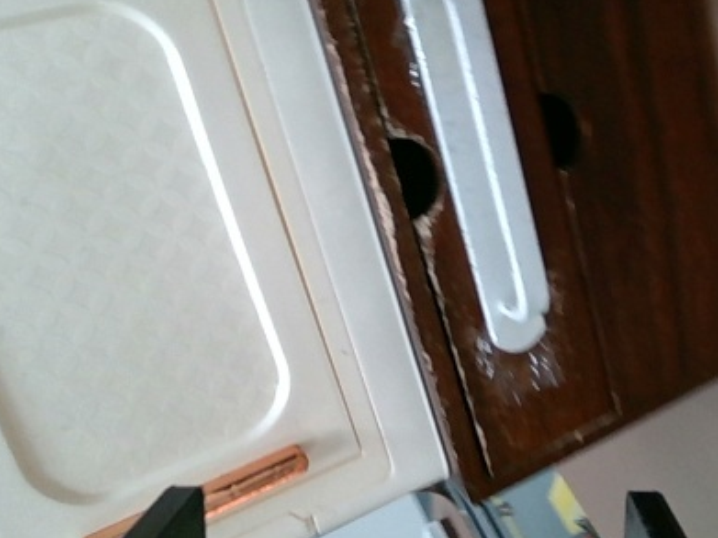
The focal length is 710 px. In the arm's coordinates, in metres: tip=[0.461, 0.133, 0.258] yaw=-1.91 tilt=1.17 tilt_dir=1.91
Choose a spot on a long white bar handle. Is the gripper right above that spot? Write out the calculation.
Long white bar handle: at (467, 195)
Spot straight below the gripper: right of the picture
Gap right in the picture ≈ -0.148 m
Gap up in the picture ≈ -0.076 m
Picture right, in the arm's axes = (cos(yaw), sin(yaw)) = (cos(-1.91), sin(-1.91)) = (-0.333, -0.943)
Picture up, in the arm's axes = (-sin(yaw), cos(yaw)) = (0.943, -0.333)
Move = gap right × picture right + gap up × picture up = -0.148 × (-0.333, -0.943) + (-0.076) × (0.943, -0.333) = (-0.022, 0.165) m
Target = tip + move = (0.461, 0.133) + (-0.022, 0.165) = (0.439, 0.298) m
Length of the move = √((-0.022)² + 0.165²) = 0.166 m
Lined up (within 0.02 m)? 0.166 ≥ 0.02, so no
